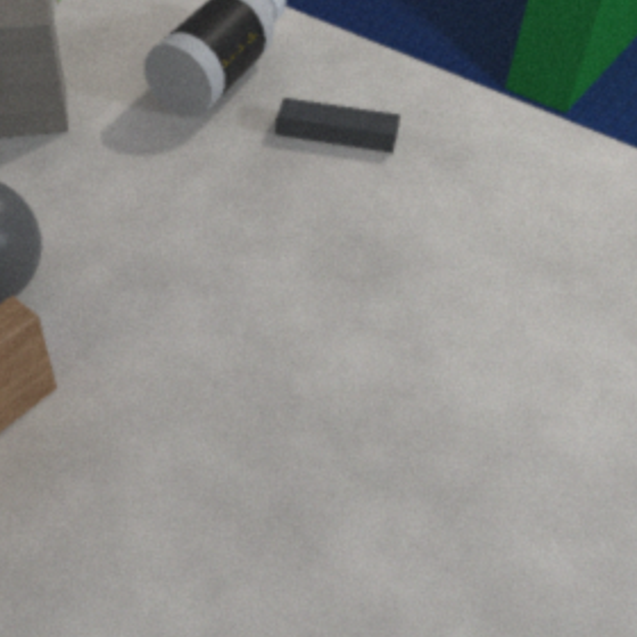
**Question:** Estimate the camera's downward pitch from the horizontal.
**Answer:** 49°.

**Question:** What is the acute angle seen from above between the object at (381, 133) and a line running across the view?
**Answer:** 11°.

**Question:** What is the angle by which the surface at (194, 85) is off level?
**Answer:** 90°.

